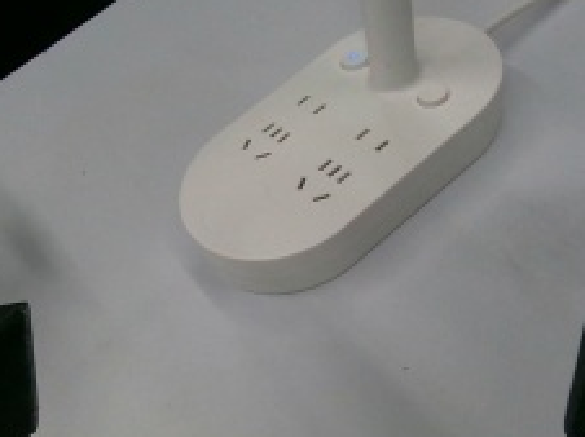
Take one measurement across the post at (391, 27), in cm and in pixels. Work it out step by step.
Real size ≈ 2.0 cm
Edge pixels: (365, 30), (412, 26)
Apparent size = sqrt((412 - 365)^2 + (30 - 26)^2) = 47 px
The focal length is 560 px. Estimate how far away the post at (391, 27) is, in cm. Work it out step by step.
Distance = focal length * real size / apparent size = 560 * 2.0 / 47 = 23.8 cm
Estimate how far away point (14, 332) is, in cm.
8.6
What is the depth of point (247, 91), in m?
0.359
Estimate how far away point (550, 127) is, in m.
0.270
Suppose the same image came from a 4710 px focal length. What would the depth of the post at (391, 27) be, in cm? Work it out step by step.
Distance = focal length * real size / apparent size = 4710 * 2.0 / 47 = 200.4 cm
